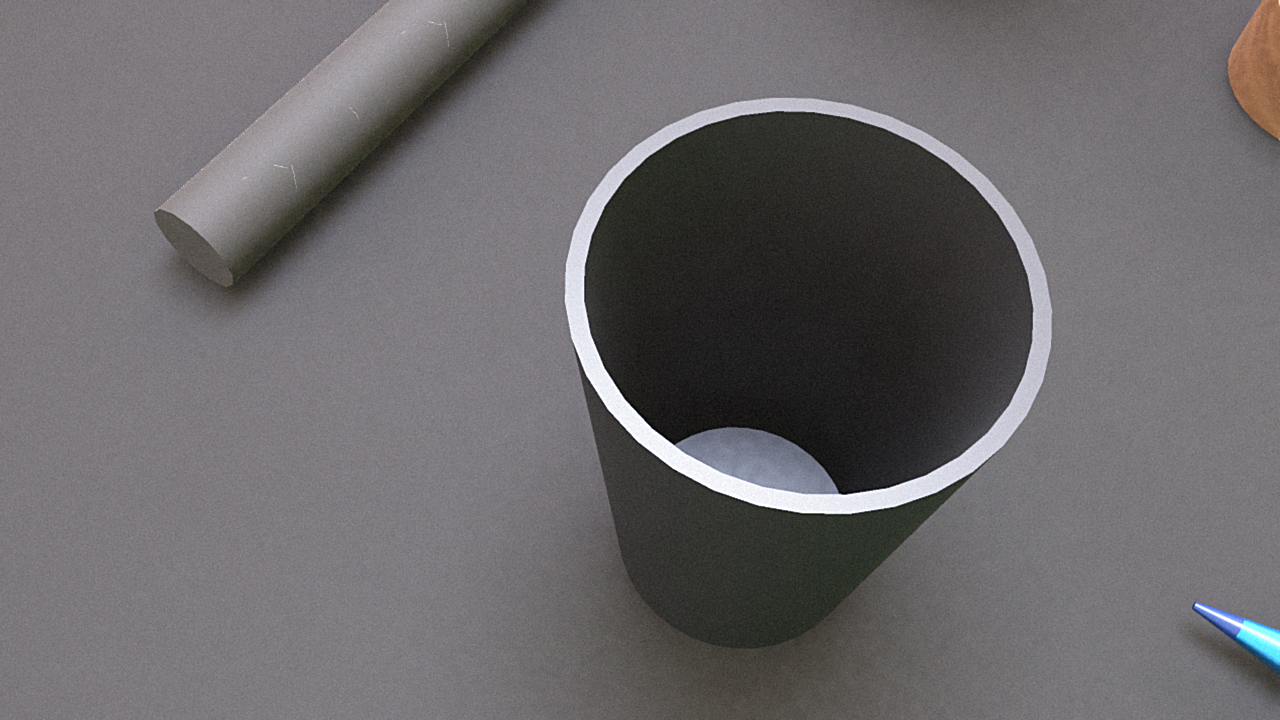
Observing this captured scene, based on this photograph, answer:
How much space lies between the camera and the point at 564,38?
380mm

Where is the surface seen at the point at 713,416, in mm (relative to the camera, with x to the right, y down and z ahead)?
(17, 13, 313)

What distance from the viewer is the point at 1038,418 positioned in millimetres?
327

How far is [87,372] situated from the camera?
32.2cm

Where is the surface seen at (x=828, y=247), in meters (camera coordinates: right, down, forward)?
(0.037, -0.022, 0.262)

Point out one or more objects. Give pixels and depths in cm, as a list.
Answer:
- cup (794, 353): 29.1 cm

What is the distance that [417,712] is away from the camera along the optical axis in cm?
28.6

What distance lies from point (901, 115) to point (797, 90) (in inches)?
1.16

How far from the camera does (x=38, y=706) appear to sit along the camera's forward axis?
0.283 metres

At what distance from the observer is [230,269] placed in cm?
32.0

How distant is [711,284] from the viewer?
271mm

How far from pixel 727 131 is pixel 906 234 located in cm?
4.0

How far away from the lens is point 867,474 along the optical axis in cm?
29.4

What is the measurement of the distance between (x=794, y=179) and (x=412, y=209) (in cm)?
13.3

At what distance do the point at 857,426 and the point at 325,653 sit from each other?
12.5 centimetres

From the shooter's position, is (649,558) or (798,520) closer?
(798,520)

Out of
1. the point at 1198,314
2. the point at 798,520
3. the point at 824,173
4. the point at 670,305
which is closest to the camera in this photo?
the point at 798,520

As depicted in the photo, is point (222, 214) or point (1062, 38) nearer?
point (222, 214)
